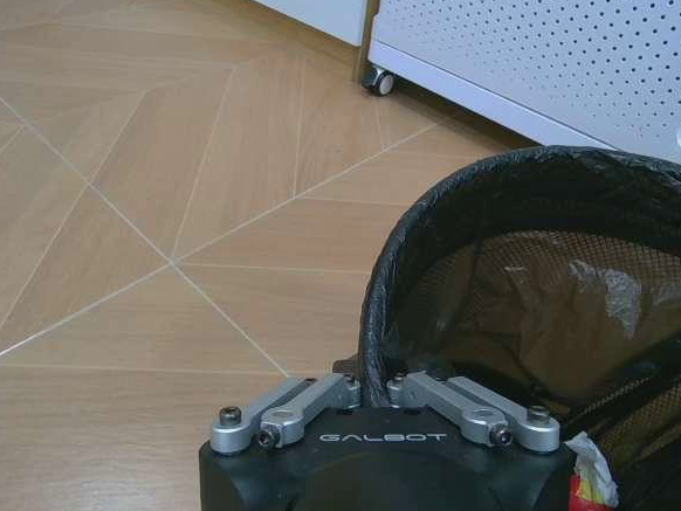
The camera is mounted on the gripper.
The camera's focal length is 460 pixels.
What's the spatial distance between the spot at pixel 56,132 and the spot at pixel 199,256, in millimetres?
365 mm

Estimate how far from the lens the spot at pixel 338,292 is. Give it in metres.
0.542 m

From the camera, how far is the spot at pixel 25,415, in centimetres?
40.1 cm

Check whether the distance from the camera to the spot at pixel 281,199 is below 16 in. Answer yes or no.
no

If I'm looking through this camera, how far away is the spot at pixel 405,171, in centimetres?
73.8 cm

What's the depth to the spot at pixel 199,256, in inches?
22.0 in

